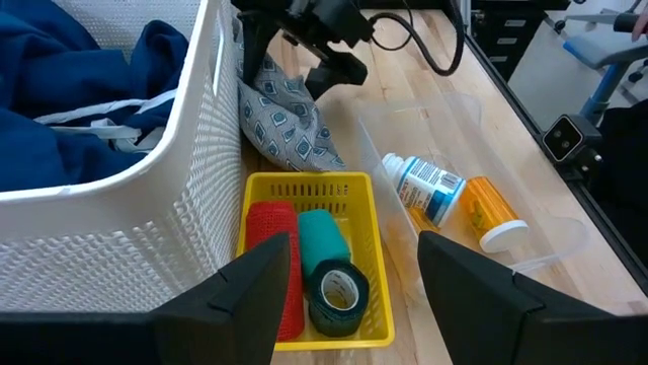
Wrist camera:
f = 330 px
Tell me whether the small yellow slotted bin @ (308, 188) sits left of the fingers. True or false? true
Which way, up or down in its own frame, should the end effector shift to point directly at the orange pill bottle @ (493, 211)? down
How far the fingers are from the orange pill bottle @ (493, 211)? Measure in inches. 10.4 in
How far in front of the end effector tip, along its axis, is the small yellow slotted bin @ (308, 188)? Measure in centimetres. 20.4 cm
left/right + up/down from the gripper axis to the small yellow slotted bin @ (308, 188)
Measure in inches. 1.1 in to the left, then 2.2 in down
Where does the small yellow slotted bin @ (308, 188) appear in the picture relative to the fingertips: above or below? above
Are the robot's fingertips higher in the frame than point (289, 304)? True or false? true
